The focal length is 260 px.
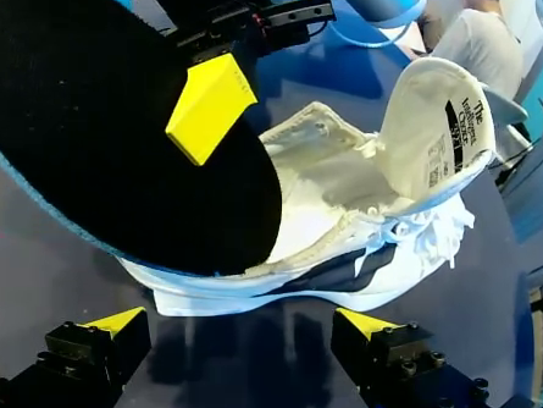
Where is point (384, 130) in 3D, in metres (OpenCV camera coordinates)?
(0.066, -0.042, 0.134)

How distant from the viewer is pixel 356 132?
13.4cm

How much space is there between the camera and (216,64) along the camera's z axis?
0.286ft

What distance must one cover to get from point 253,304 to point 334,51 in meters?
0.45

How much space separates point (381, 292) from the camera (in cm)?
17.3

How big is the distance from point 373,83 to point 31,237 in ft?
1.70

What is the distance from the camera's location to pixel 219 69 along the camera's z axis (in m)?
0.09

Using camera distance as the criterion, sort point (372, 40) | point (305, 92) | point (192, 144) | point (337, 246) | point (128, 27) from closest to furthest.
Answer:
point (128, 27) < point (192, 144) < point (337, 246) < point (305, 92) < point (372, 40)

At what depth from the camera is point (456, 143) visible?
88 millimetres

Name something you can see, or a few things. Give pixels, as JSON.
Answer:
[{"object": "shoe", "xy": [342, 210]}]

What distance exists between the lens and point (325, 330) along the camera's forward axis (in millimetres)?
183

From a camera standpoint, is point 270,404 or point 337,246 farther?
point 270,404

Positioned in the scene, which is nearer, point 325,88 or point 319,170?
point 319,170

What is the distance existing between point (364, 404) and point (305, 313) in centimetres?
9.8

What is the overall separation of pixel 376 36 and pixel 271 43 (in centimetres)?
56.7

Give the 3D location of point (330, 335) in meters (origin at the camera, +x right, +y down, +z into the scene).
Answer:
(0.048, 0.102, 0.181)

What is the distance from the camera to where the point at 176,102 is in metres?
0.08

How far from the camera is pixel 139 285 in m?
0.18
